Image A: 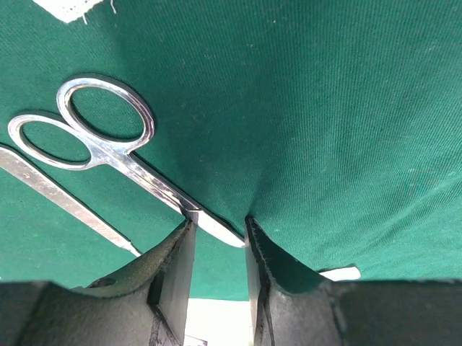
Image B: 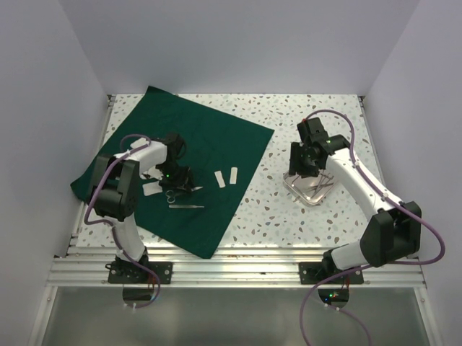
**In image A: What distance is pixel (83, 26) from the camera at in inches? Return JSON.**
{"value_in": 2.5}

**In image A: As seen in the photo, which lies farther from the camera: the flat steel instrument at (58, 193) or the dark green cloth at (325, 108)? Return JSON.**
{"value": "flat steel instrument"}

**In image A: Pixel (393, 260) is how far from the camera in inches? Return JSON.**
{"value_in": 7.5}

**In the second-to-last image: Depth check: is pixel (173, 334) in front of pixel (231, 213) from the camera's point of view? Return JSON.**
{"value": true}

